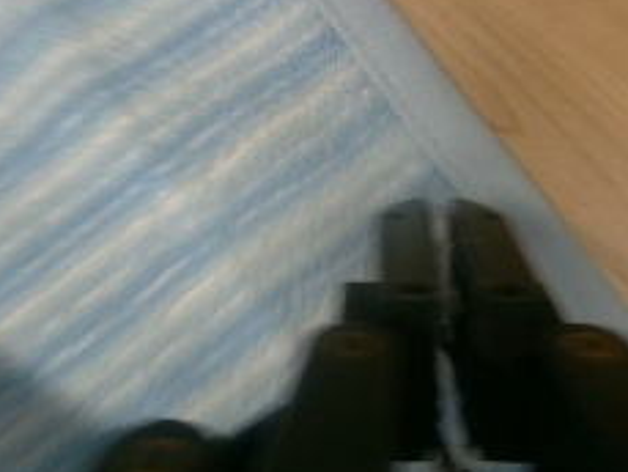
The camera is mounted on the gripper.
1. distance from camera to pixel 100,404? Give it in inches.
5.5
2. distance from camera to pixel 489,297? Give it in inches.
3.0
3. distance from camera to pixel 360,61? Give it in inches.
5.1
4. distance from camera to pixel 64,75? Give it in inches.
5.6
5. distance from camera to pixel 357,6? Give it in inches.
5.0
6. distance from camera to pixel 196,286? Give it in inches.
5.4
